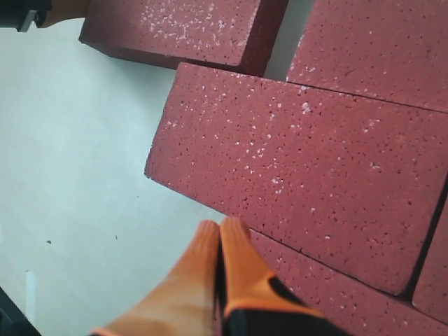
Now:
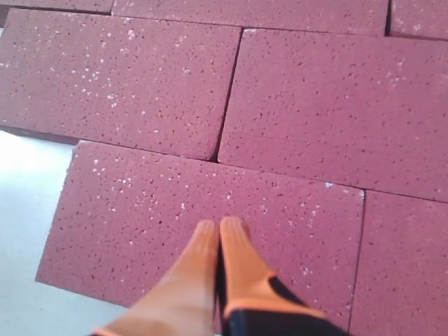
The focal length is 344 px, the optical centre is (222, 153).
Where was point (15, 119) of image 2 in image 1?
[178, 184]
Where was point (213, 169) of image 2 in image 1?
[405, 315]
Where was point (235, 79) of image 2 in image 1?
out of view
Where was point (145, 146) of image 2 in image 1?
[312, 253]
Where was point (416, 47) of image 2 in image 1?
out of view
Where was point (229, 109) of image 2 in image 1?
[437, 236]
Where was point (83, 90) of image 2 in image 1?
[246, 167]
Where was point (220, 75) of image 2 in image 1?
[427, 184]
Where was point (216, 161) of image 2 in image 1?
[410, 303]
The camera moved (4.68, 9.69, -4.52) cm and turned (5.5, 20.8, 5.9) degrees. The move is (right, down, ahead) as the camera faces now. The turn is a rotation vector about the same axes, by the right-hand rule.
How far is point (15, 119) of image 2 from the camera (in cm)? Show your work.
Same point in image 1: (178, 184)
Lens distortion: small
Without the rotation = (178, 184) rotated by (-5.5, -20.8, -5.9) degrees = (43, 236)
Parallax in y = 236 - 119 = 117 px
Pixels from centre = 236 - 153 = 83 px
Depth = (focal length * move down - pixels from centre * move ahead) / parallax = (344 * 9.69 - 83 * (-4.52)) / 117 = (3333.36 - (-375.16)) / 117 = 3708.52 / 117 = 31.7 cm
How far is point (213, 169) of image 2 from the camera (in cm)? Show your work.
Same point in image 1: (405, 315)
Lens distortion: small
Without the rotation = (405, 315) rotated by (-5.5, -20.8, -5.9) degrees = (286, 322)
Parallax in y = 322 - 169 = 153 px
Pixels from centre = 322 - 153 = 169 px
Depth = (focal length * move down - pixels from centre * move ahead) / parallax = (344 * 9.69 - 169 * (-4.52)) / 153 = (3333.36 - (-763.88)) / 153 = 4097.24 / 153 = 26.8 cm
